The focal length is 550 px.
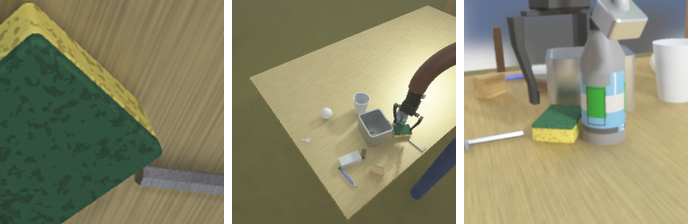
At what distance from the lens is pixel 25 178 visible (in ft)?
0.54

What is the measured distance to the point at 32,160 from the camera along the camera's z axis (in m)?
0.16

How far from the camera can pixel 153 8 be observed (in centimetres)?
16.9

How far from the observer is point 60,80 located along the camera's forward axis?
0.15 meters

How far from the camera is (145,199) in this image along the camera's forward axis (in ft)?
0.71

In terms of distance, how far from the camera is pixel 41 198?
17.1cm

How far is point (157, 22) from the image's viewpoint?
0.17 metres
